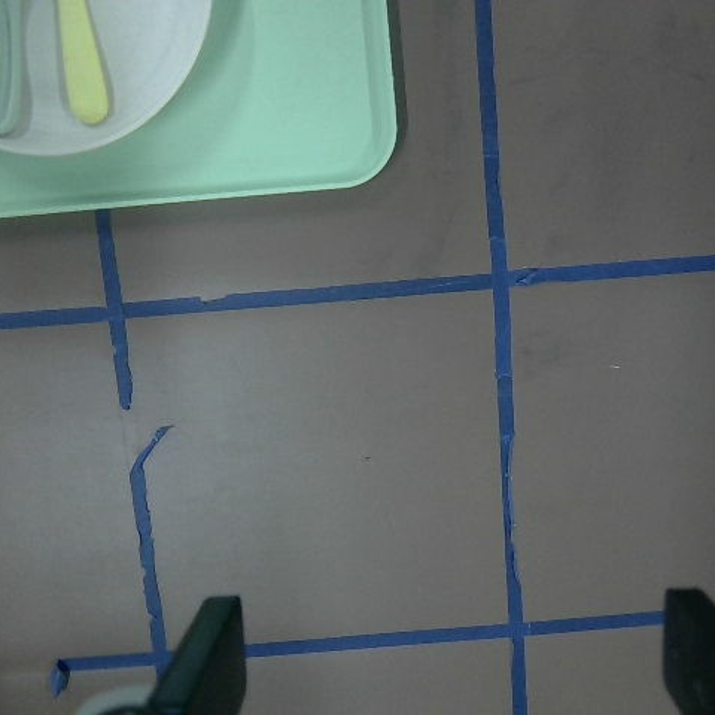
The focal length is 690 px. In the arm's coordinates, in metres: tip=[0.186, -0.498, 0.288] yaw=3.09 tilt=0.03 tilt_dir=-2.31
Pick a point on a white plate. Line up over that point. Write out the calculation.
White plate: pixel (151, 37)
Going straight down, the gripper lands at: (411, 412)
Offset right in the picture ~ -0.149 m
Offset up in the picture ~ 0.231 m
Picture right, in the arm's axes = (cos(yaw), sin(yaw)) = (cos(3.09), sin(3.09)) = (-0.999, 0.052)
Picture up, in the arm's axes = (-sin(yaw), cos(yaw)) = (-0.052, -0.999)
Move = offset right * picture right + offset up * picture up = -0.149 * (-0.999, 0.052) + 0.231 * (-0.052, -0.999) = (0.137, -0.239) m
New position = tip + move = (0.186, -0.498) + (0.137, -0.239) = (0.323, -0.737) m
Distance to move = sqrt(0.137**2 + (-0.239)**2) = 0.275 m
Lined up before the move (within 0.02 m)? 0.275 >= 0.02, so no
